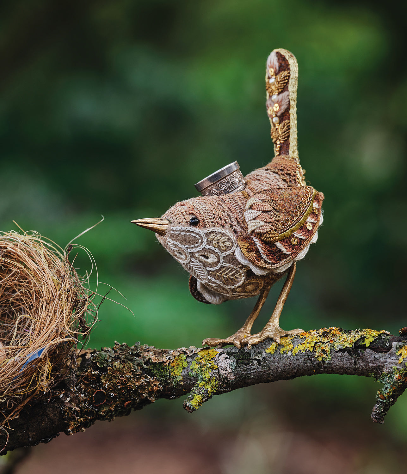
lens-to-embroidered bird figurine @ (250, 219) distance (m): 0.282
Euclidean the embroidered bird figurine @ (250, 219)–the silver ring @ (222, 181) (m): 0.026
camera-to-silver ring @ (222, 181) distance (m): 0.297
